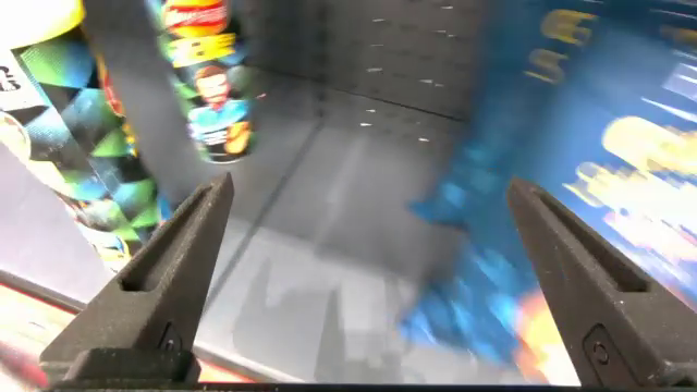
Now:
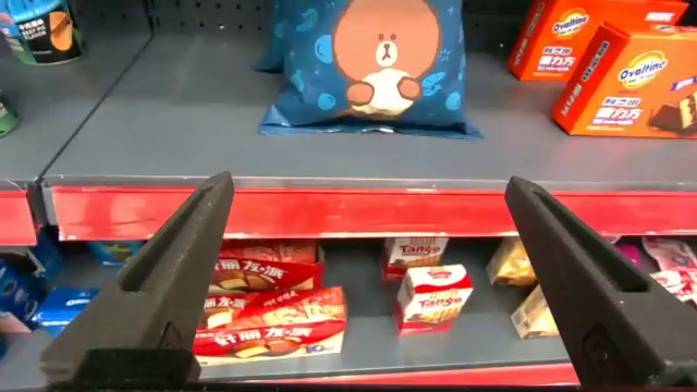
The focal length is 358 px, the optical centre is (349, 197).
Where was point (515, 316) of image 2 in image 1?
out of view
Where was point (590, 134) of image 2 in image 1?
out of view
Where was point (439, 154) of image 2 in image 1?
out of view
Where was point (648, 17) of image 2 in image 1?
out of view
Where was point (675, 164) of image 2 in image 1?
out of view
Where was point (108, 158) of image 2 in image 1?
[248, 333]
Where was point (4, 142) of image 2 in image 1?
hidden
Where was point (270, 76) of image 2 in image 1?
[426, 227]
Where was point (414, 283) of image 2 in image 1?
out of view
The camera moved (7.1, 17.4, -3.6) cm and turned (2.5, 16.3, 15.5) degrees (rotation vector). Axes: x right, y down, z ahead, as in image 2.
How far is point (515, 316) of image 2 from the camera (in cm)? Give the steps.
Match in image 1: out of view, so can't triangulate
Depth by eye ≈ 65.8 cm
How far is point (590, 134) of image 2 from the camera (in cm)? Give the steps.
Match in image 1: out of view, so can't triangulate
Depth by eye ≈ 36.1 cm
